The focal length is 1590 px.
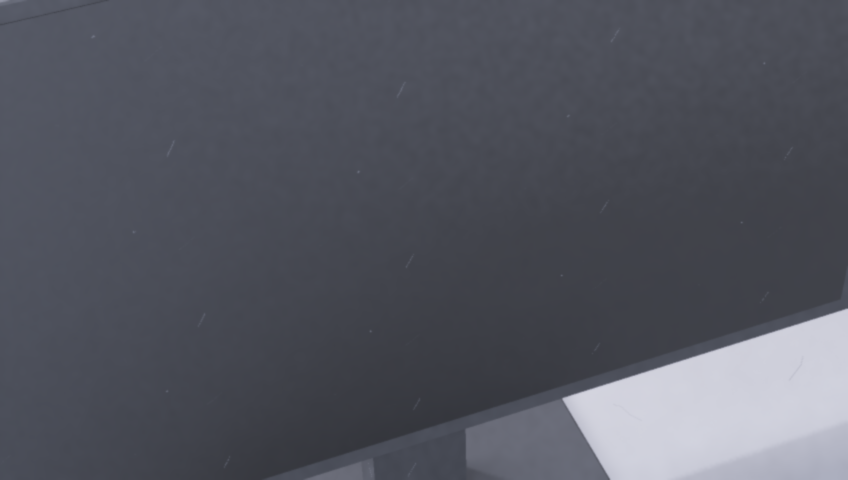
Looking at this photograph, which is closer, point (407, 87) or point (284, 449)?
point (407, 87)

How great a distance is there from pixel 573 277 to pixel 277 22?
24.4cm

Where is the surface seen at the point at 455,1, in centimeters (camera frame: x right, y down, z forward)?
(1.4, -10.2, 68.3)

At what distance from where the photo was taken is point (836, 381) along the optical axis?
99.8 cm

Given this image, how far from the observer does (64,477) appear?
0.783 metres

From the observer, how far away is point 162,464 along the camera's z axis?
2.635 feet

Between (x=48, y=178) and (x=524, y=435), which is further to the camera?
(x=524, y=435)

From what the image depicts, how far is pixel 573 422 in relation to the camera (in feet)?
3.171

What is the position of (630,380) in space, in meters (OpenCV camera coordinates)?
(0.130, 0.089, 1.003)

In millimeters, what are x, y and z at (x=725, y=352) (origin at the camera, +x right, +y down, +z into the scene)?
(193, 72, 1019)

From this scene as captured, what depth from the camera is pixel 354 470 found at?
94.4 centimetres

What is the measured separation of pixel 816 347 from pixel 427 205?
1.226 ft

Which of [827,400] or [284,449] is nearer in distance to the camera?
[284,449]

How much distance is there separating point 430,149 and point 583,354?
0.192m

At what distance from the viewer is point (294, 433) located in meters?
0.825

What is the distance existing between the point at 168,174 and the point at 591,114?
0.670 ft

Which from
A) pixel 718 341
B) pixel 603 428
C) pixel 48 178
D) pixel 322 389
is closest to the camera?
pixel 48 178

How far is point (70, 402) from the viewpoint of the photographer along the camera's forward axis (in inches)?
29.61

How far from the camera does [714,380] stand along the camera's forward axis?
1.001m

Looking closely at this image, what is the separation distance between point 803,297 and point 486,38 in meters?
0.306

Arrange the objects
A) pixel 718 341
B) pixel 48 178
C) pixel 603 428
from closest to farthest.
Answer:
pixel 48 178, pixel 718 341, pixel 603 428

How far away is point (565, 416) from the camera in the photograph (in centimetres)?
97.0

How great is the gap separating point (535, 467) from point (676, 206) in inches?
8.08
